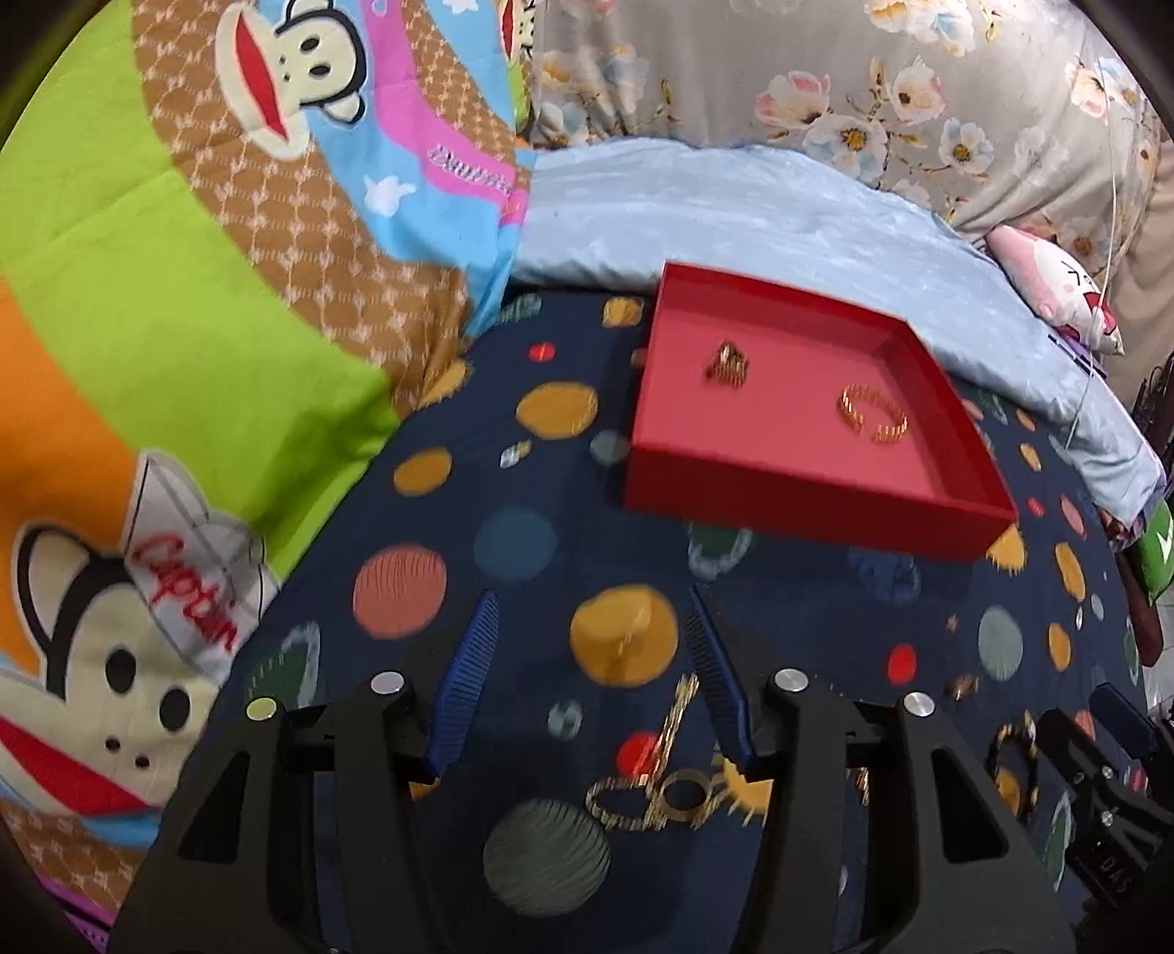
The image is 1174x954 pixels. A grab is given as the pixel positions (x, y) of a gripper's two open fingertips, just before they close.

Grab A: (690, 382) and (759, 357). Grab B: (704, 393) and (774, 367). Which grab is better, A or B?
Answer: A

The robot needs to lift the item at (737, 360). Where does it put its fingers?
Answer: [[701, 375], [751, 363]]

